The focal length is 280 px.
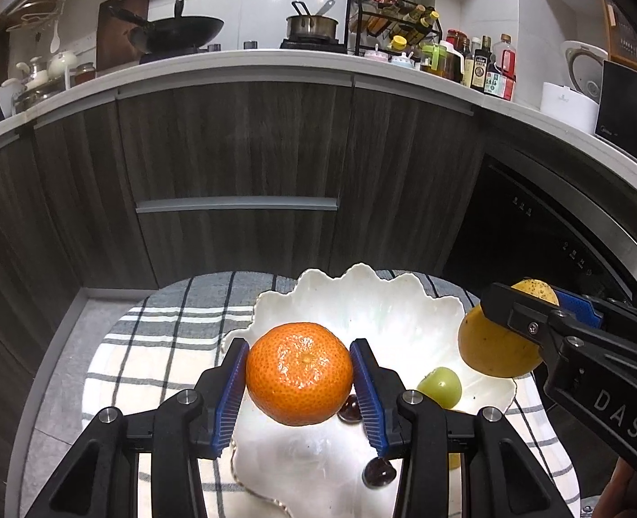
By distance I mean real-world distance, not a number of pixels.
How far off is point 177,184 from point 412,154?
0.63 meters

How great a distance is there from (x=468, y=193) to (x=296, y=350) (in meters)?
0.82

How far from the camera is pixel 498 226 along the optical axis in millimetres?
617

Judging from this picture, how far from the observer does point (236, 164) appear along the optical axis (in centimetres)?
64.8

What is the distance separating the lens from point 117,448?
0.04 m

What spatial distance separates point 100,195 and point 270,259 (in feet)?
1.87

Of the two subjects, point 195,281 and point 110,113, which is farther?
point 110,113

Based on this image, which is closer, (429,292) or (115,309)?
(429,292)

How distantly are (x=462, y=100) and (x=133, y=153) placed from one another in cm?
88.4

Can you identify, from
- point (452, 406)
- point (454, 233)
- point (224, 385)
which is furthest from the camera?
point (454, 233)

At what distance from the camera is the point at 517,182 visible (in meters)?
0.53

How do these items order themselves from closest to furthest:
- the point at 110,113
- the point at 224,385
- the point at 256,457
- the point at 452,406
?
the point at 224,385 < the point at 256,457 < the point at 452,406 < the point at 110,113

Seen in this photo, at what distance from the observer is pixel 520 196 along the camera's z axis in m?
0.53

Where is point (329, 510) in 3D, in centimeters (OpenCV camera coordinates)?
(1.3, 19.6, 15.0)

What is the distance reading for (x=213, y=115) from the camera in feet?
1.84

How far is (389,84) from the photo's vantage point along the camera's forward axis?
55.9cm

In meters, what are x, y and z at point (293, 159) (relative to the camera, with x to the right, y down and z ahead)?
(-0.061, -0.250, 0.664)

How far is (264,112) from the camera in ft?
1.89

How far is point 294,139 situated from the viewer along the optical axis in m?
0.63

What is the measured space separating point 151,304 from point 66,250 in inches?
30.11

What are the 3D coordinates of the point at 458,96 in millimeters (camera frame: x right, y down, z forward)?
(367, -422, 562)

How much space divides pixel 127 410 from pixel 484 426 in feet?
1.00

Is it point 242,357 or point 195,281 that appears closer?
point 242,357
